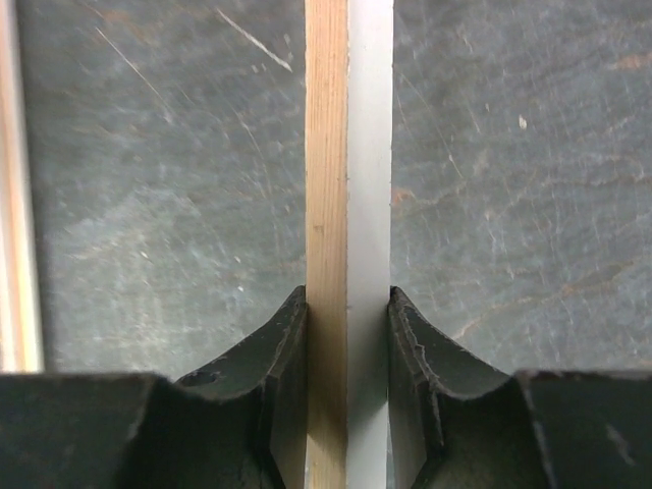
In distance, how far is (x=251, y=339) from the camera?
0.320ft

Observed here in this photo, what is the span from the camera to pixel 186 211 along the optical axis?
0.357 metres

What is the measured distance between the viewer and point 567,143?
0.374m

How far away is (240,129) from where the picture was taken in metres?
0.353

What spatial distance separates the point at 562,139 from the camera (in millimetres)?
373

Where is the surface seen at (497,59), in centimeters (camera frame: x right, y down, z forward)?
(14.5, -15.6, 36.1)

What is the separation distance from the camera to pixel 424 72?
14.10 inches

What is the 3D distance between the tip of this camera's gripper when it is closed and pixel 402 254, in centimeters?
23.2

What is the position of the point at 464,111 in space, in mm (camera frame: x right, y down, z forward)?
(117, -112, 364)

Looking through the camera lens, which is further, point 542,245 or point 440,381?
point 542,245

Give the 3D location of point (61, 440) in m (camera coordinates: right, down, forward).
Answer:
(-0.019, 0.014, 0.032)

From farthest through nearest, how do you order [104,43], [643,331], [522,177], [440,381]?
[643,331]
[522,177]
[104,43]
[440,381]

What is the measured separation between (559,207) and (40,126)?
1.404 feet

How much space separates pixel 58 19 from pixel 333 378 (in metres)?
0.355

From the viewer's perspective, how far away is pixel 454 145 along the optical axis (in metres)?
0.367

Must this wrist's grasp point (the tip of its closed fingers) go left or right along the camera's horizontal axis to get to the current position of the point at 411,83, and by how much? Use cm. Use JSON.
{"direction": "right", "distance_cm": 6.2}

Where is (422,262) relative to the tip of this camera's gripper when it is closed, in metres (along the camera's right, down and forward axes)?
(0.075, -0.002, 0.227)

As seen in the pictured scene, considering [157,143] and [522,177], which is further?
[522,177]

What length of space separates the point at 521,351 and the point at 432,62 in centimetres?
26.7

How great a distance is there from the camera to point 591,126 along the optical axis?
37.4 centimetres

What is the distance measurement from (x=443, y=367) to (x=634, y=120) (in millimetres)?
414

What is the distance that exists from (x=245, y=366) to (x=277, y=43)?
0.322 meters

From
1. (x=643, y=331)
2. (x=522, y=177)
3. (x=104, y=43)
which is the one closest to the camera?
(x=104, y=43)

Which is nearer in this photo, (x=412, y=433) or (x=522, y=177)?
(x=412, y=433)

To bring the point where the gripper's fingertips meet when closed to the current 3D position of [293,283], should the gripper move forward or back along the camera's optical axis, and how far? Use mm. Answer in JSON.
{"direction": "forward", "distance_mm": 221}

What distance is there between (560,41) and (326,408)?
383 millimetres

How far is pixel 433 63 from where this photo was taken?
358 mm
